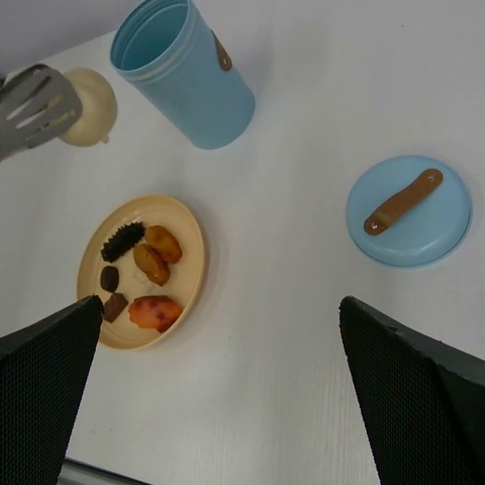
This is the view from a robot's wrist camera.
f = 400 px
Q1. If the hand keeps moving straight where it points, how far until the fingertips are level with the yellow plate near 154,209, in inches? Return JSON.
A1. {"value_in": 11.4}

Q2. Looking at this frame, should the TCP go left to align with the lid near 410,204? Return JSON.
A2. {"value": false}

Q3. Measure the sideways offset of the yellow plate near 154,209 from the jaws. Report lengths in inches. Return JSON. Count left as positive.
A3. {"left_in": 3.6}

